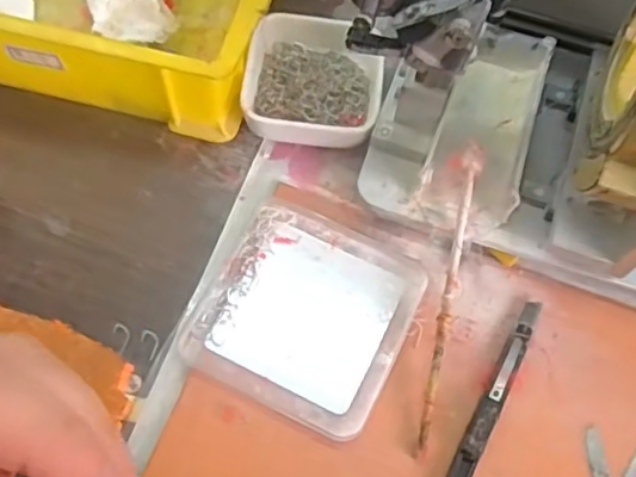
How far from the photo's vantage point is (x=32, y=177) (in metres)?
0.412

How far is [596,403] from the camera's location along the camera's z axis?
1.182 ft

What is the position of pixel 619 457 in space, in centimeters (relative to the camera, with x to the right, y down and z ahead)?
(15.6, 11.3, 34.9)

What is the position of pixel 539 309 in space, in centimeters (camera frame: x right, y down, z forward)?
(12.5, 4.0, 38.1)

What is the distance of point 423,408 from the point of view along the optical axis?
0.351 meters

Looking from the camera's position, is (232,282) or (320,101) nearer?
(232,282)

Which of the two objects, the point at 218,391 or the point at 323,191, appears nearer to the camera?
the point at 218,391

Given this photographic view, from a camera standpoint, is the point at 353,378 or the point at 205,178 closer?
the point at 353,378

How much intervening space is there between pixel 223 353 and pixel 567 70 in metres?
0.261

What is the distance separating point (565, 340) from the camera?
0.373 metres

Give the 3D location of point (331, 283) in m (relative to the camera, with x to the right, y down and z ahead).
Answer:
(0.007, 0.025, 0.382)

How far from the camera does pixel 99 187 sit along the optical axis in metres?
0.408

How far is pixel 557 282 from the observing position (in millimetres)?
389

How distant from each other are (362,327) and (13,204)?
8.42 inches

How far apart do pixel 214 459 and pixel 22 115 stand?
24.8cm

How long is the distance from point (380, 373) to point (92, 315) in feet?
0.520

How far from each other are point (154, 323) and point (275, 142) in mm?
133

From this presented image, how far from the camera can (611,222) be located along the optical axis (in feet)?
1.180

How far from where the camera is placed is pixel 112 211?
0.402m

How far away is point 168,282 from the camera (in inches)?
15.15

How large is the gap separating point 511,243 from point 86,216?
243mm
